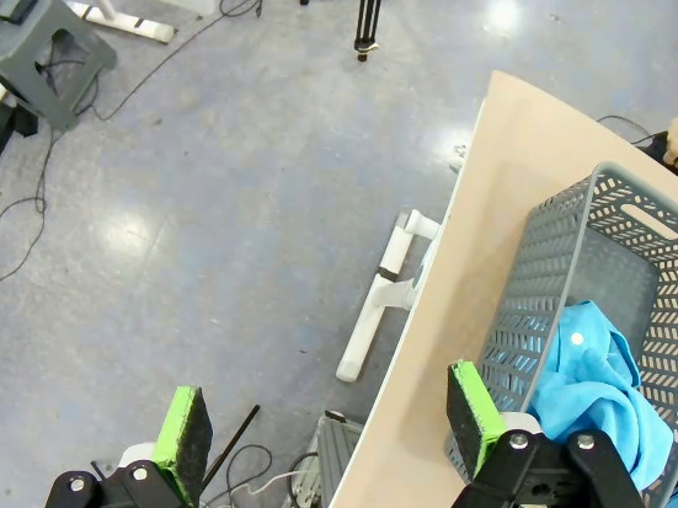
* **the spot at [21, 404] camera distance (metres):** 1.2
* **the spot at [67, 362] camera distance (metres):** 1.2
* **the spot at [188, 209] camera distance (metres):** 1.3
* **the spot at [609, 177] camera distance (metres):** 0.3
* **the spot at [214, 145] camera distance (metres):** 1.3
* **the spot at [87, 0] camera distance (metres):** 1.3
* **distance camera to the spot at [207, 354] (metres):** 1.2
